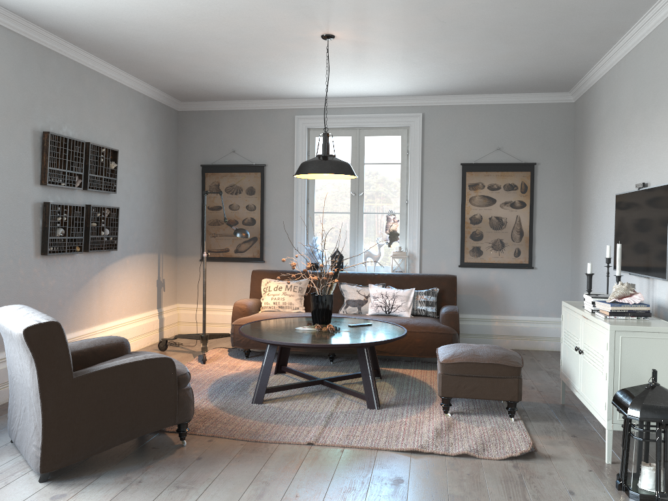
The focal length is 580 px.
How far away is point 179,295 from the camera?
22.7ft

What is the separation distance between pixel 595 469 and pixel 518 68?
3526 millimetres

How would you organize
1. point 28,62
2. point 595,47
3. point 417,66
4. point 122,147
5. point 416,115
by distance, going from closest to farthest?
point 28,62
point 595,47
point 417,66
point 122,147
point 416,115

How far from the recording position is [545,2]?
374 centimetres

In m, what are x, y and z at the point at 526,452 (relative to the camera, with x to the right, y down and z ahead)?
(1.06, 1.13, 3.18)

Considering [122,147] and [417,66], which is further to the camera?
[122,147]

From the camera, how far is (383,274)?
594cm

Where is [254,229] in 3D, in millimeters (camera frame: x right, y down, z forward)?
(-919, -195, 6708)

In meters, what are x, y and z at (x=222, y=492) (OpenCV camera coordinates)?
(-0.53, 1.16, 2.73)

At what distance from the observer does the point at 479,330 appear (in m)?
6.31

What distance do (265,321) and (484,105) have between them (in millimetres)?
3417

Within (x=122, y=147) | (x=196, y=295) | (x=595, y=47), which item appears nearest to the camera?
(x=595, y=47)

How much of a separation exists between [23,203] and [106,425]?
214 centimetres

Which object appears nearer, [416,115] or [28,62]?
[28,62]

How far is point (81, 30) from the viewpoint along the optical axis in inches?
172

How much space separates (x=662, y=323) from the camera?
3.24m

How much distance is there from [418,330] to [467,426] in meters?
1.53

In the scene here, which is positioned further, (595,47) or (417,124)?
(417,124)

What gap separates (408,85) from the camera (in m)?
5.89

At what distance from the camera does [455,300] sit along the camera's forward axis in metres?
5.78

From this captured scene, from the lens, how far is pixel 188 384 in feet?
10.9

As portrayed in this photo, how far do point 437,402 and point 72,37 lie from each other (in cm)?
396

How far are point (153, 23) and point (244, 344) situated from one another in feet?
9.35
